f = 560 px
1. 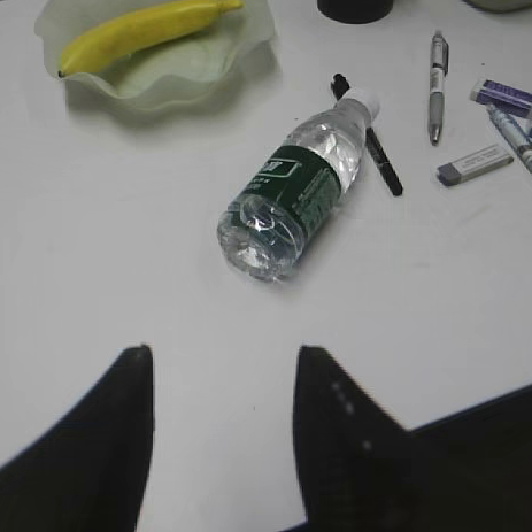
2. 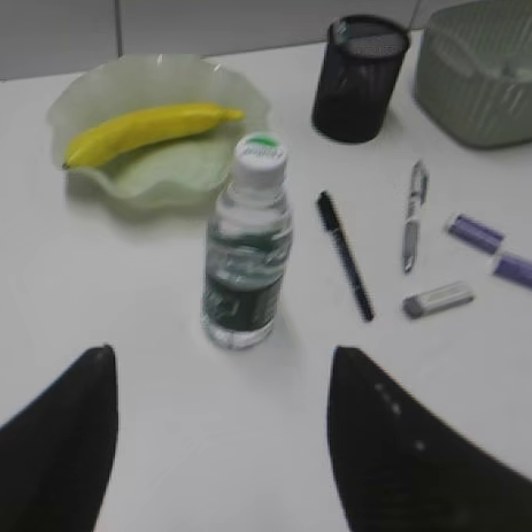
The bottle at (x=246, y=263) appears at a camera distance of 36.0 cm.
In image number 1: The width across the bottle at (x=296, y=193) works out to 5.9 cm.
